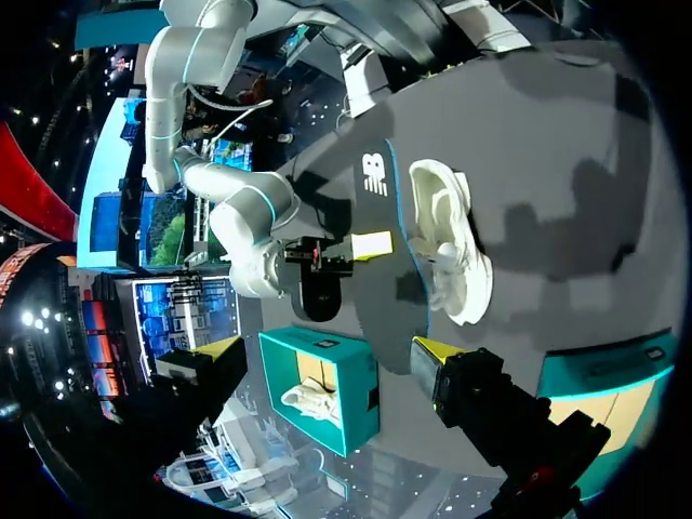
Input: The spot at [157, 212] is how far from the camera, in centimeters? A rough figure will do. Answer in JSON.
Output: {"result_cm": 175}
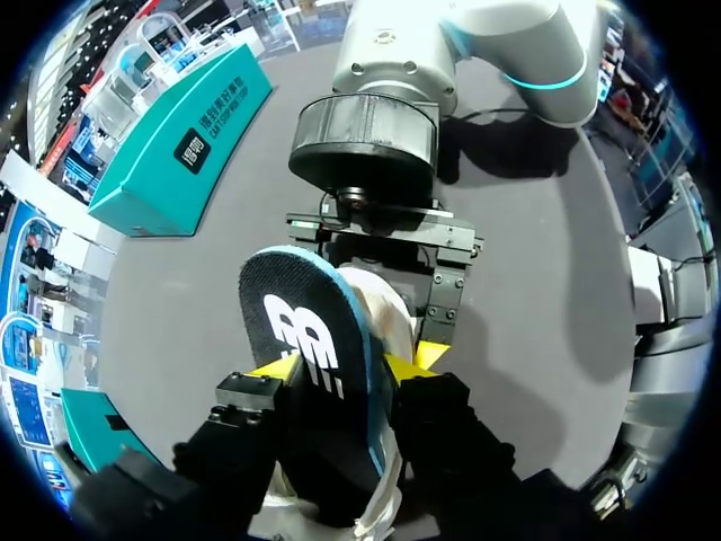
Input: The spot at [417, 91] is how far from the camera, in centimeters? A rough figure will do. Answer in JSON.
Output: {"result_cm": 12}
